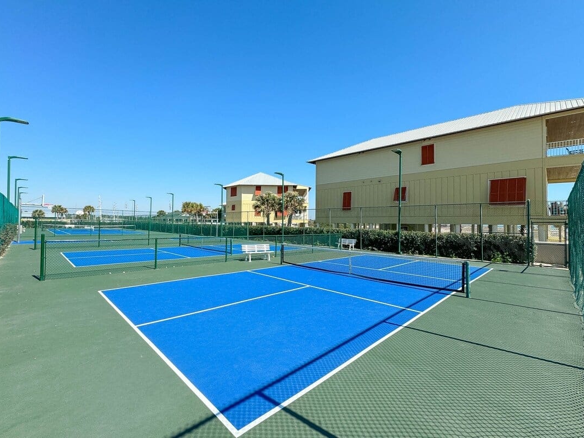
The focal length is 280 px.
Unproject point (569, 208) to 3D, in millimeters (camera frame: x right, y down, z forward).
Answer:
(11912, -436, 12579)

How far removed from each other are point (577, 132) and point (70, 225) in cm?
5901

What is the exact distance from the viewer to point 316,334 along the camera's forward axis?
18.4 ft

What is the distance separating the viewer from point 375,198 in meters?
31.4

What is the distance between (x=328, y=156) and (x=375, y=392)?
34.7m

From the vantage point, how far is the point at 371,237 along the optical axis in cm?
2338

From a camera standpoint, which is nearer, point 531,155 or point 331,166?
point 531,155

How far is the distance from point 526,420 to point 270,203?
36667 mm

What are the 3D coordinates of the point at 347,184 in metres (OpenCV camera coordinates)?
(6.68, -4.19, 34.28)

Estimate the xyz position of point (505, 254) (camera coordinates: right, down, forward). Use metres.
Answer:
(12.46, 2.06, 16.98)

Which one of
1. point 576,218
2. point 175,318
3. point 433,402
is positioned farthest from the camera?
point 576,218

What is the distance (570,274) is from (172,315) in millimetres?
15416

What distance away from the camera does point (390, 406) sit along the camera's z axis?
11.1 feet

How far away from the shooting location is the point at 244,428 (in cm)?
298

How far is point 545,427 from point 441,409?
3.27 feet

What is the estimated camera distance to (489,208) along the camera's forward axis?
23.8m

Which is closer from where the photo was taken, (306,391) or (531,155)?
(306,391)

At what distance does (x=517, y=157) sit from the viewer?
23042mm

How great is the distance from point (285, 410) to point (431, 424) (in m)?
1.60

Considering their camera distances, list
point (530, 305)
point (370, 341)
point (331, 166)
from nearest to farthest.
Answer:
point (370, 341), point (530, 305), point (331, 166)

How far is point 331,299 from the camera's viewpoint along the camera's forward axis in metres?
8.15

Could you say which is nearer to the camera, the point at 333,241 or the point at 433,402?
the point at 433,402

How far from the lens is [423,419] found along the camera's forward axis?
3.20m
